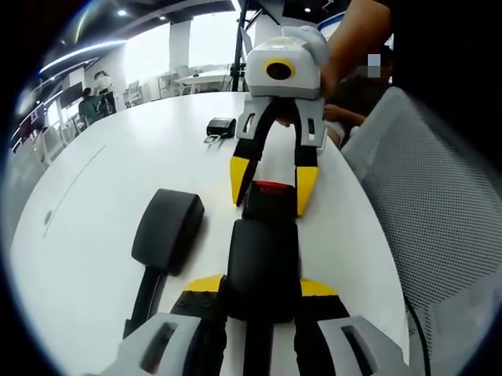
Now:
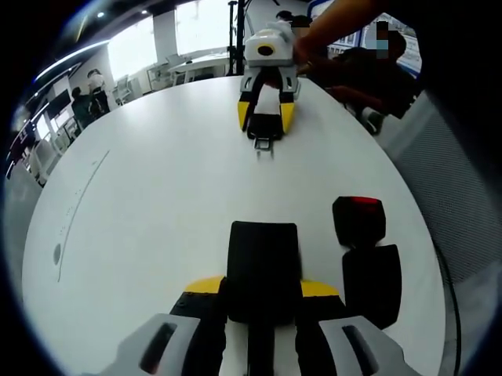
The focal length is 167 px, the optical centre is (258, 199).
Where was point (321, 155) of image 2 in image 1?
[268, 153]
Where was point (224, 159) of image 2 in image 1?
[184, 152]
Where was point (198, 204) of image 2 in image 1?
[153, 181]
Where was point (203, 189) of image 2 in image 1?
[161, 172]
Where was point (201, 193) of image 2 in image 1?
[159, 174]
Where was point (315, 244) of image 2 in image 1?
[229, 218]
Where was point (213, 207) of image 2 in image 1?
[162, 183]
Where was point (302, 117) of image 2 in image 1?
hidden
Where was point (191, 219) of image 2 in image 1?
[145, 190]
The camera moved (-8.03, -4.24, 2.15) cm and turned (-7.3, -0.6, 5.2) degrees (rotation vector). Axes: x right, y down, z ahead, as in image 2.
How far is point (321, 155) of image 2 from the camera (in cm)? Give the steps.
Match in image 1: (268, 153)
Lens distortion: too large to triangulate
Depth by eye ~ 21.9 cm
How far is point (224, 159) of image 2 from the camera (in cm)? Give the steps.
Match in image 1: (184, 152)
Lens distortion: too large to triangulate
Depth by eye ~ 21.4 cm
